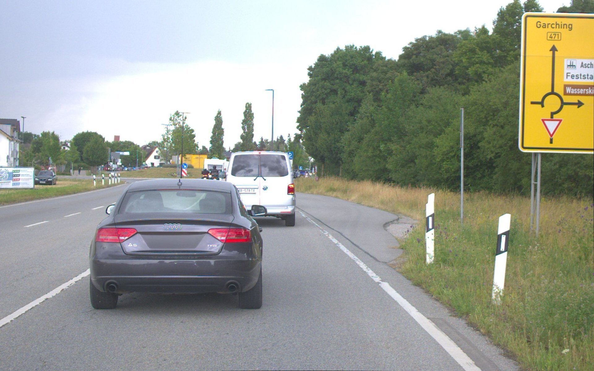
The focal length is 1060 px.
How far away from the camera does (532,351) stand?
338 inches

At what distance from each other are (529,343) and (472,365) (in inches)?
29.2

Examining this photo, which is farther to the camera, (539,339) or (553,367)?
(539,339)

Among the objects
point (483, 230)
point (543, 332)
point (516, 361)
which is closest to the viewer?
point (516, 361)

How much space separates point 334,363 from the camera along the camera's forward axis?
850 centimetres

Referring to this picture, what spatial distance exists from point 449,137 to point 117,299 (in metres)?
45.1

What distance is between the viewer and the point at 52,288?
13.4 m

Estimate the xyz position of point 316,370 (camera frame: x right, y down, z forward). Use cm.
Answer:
(16, 144, 814)

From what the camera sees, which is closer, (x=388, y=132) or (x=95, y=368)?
(x=95, y=368)

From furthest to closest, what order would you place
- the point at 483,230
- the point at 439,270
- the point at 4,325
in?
1. the point at 483,230
2. the point at 439,270
3. the point at 4,325

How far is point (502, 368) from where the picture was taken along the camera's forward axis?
841 cm

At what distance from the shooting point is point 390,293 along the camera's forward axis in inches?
521

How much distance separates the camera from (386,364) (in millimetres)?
8359

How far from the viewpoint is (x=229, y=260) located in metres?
10.3

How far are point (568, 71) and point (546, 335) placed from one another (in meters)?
13.9

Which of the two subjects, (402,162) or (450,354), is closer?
(450,354)

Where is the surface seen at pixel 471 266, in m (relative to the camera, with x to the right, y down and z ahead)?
(2.59, 1.24, 15.58)

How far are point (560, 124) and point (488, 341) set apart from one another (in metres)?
13.5

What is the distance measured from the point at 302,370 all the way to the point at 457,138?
155 ft

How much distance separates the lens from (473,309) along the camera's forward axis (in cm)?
1101

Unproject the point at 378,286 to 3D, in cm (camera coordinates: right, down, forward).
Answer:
(110, 137, 1398)

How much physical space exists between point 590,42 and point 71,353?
16.3 m

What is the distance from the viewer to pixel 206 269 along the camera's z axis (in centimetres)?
1027
